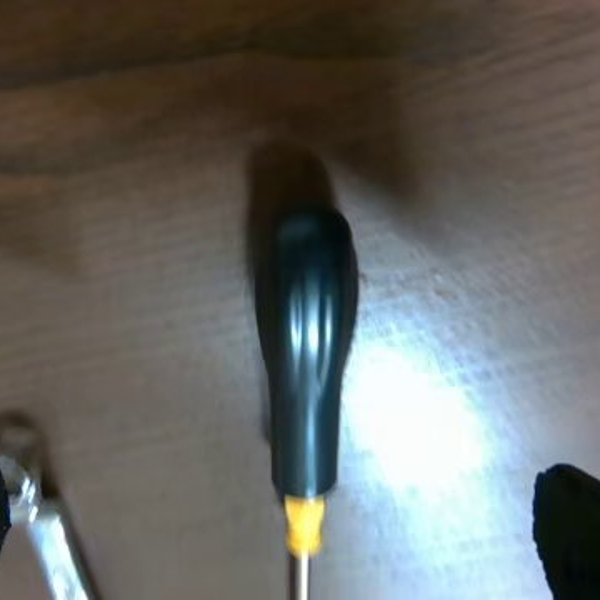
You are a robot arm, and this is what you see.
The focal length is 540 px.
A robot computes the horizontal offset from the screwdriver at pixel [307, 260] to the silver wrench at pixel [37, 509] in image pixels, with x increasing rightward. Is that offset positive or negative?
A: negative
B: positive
A: negative
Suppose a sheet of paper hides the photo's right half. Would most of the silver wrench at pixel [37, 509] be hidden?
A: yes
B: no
B: no
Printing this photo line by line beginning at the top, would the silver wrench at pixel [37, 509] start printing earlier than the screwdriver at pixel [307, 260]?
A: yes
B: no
B: no
